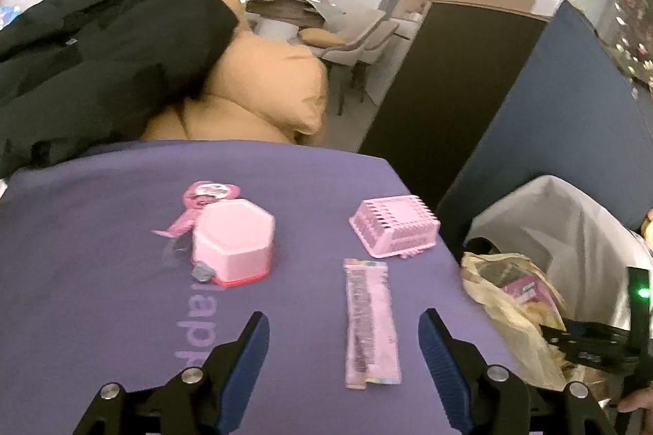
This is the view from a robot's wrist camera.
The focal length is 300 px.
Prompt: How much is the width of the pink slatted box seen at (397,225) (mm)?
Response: 60

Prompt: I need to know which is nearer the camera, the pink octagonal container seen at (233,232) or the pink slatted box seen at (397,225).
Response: pink octagonal container

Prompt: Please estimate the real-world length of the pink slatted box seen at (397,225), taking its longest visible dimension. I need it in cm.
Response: 8.7

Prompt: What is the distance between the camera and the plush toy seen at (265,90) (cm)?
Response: 43.8

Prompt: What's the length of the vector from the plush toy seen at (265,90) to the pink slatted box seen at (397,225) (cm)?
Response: 34.1

